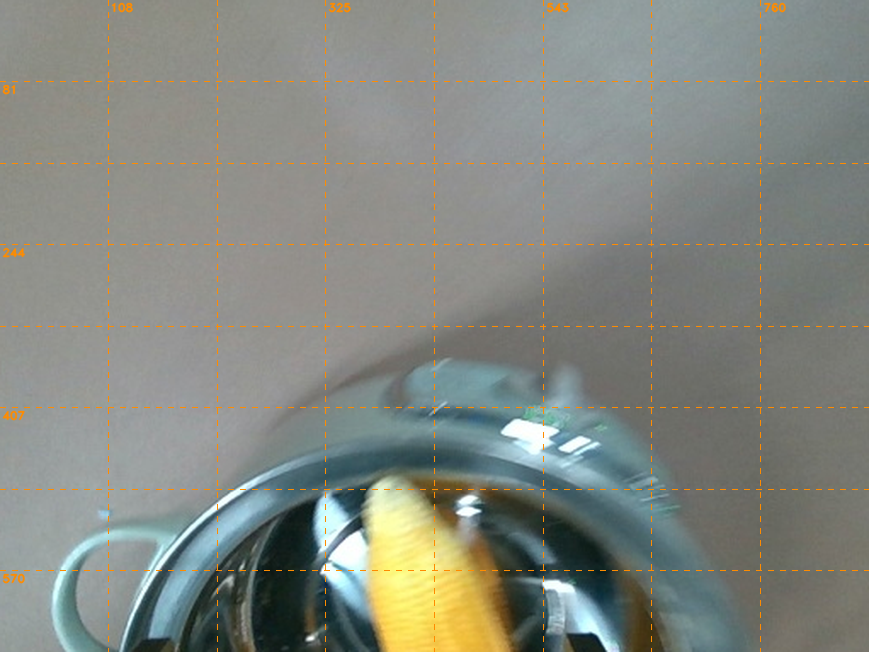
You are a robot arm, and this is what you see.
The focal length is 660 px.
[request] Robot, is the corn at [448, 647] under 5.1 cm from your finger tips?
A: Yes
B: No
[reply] B
